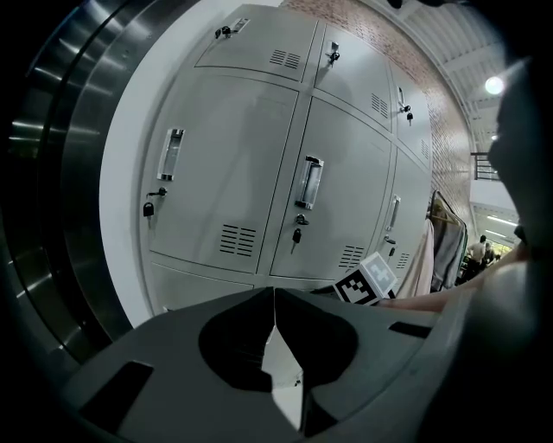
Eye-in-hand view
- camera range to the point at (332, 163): 27.5 cm
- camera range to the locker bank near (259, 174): 25.5 cm
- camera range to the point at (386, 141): 29.4 cm
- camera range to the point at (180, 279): 24.7 cm
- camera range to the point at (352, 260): 30.5 cm
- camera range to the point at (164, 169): 22.3 cm
